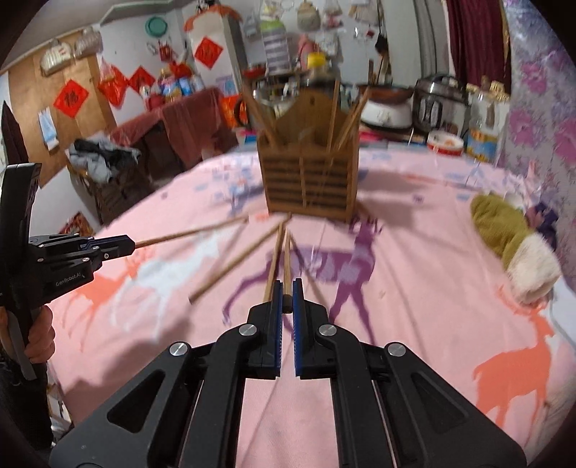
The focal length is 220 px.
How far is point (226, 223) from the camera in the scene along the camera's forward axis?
14.61 inches

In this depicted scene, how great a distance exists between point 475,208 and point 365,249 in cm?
19.3

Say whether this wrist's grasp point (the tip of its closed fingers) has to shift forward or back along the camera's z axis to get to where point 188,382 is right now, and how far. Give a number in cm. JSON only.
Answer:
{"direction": "back", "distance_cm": 7.7}

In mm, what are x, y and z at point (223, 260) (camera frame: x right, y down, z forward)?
(-90, 42, 296)

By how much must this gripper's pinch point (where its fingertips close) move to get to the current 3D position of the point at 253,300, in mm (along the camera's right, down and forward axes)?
(-41, 42, 108)

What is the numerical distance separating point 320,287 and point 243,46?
285.4 cm

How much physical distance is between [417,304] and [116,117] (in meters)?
2.826

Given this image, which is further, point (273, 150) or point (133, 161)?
point (133, 161)

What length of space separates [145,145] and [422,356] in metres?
2.540

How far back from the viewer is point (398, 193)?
1.247 feet

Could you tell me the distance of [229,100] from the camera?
1.862m

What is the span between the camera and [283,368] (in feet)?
0.557

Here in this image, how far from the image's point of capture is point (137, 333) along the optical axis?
0.201m

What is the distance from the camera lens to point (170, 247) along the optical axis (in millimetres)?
337

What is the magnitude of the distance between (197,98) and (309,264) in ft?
6.640

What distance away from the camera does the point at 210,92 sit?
69.48 inches

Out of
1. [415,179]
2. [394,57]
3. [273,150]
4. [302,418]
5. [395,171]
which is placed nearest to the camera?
[302,418]

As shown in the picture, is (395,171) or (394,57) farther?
(394,57)

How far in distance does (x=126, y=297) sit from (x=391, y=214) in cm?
42.8

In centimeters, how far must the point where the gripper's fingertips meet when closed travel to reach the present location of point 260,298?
12.1

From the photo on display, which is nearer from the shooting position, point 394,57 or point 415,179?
point 415,179

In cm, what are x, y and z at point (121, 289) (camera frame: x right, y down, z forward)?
(-25.8, 9.2, 26.1)

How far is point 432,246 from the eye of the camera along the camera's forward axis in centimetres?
25.9

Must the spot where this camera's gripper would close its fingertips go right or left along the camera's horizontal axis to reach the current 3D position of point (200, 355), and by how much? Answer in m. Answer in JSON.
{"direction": "left", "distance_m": 0.032}

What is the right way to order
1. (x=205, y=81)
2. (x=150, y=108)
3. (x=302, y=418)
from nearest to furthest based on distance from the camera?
(x=302, y=418)
(x=150, y=108)
(x=205, y=81)

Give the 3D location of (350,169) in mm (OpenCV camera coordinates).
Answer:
(84, -82, 284)

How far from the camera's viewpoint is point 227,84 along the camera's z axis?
79.86 inches
